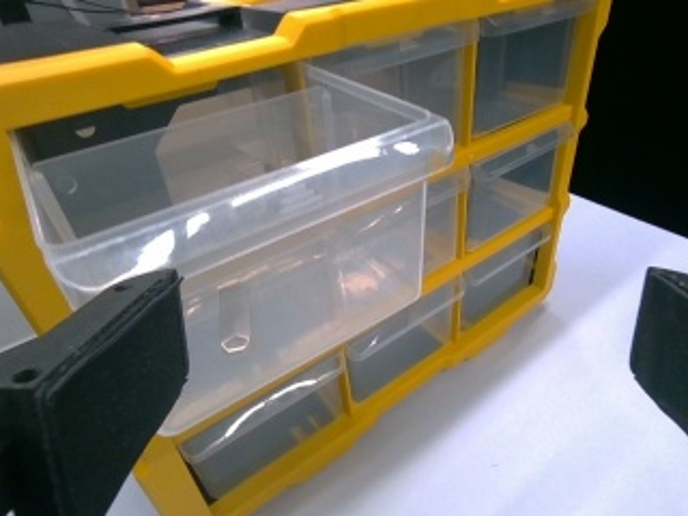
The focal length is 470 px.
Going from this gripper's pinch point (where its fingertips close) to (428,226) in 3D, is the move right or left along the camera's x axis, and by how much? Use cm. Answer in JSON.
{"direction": "right", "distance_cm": 4.7}

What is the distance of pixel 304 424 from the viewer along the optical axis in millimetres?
349

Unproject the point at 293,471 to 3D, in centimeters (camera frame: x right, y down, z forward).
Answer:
(-3.7, 15.6, 34.1)

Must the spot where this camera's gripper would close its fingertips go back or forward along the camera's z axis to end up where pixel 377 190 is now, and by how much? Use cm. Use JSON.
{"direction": "forward", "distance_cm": 2.2}

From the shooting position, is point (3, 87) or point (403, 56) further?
point (403, 56)

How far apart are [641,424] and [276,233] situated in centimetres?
38.3

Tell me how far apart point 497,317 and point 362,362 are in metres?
0.162

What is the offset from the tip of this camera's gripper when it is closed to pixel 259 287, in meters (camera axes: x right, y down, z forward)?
(-0.042, 0.002, 0.043)

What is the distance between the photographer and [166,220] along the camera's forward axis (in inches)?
4.34

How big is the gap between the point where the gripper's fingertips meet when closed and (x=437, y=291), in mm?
257

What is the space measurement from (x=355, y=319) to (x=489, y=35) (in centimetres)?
19.6

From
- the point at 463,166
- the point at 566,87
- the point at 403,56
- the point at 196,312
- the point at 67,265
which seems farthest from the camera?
the point at 566,87

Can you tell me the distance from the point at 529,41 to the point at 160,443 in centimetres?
34.7

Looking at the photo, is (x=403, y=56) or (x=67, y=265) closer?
(x=67, y=265)

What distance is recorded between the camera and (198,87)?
194 millimetres

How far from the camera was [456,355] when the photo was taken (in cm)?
41.7

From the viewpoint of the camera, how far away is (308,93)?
195 millimetres

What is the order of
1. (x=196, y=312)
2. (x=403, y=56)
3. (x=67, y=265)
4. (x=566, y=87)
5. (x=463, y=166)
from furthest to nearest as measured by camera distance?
(x=566, y=87) → (x=463, y=166) → (x=403, y=56) → (x=196, y=312) → (x=67, y=265)

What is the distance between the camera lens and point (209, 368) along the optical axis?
0.521ft

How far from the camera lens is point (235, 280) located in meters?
0.151

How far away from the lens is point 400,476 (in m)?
0.354

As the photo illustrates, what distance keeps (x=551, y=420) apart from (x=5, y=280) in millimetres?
381

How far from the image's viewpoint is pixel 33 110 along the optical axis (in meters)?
0.159

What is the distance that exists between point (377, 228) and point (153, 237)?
82 mm

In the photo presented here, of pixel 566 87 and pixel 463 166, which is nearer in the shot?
pixel 463 166

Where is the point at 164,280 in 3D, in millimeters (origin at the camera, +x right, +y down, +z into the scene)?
(-33, 4, 87)

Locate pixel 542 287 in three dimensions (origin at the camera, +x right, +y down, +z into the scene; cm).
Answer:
(20.4, 3.0, 47.0)
